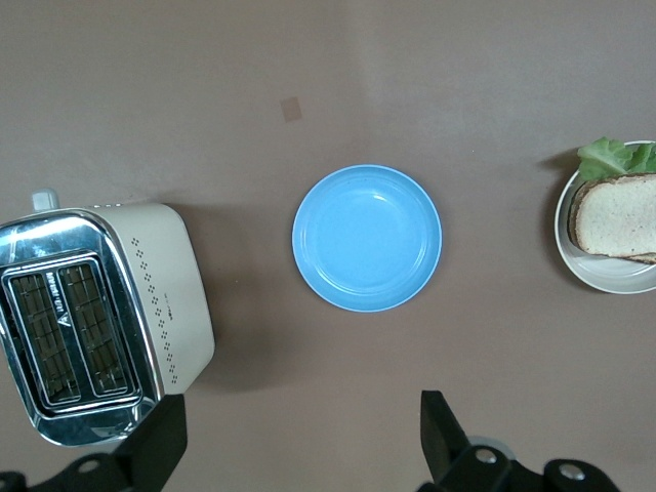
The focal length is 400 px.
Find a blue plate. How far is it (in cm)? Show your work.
Position in the image: (367, 230)
Edge pixels: (292, 237), (441, 237)
Apparent size = 441 - 292 = 149 px
Actual size ≈ 19.9 cm
Depth = focal length * actual size / apparent size = 400 * 19.9 / 149 = 53.4 cm
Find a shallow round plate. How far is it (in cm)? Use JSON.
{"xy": [613, 276], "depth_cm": 53.5}
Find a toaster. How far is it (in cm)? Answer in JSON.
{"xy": [106, 325], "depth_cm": 42.5}
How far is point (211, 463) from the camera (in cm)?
62.3
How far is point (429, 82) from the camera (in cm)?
51.8
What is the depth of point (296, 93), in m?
0.529
